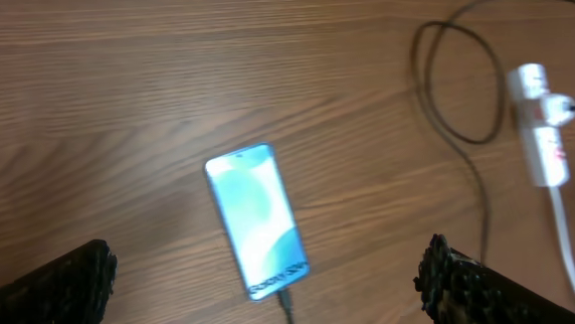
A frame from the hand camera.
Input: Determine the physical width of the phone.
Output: 73 mm
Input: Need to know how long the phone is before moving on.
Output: 157 mm
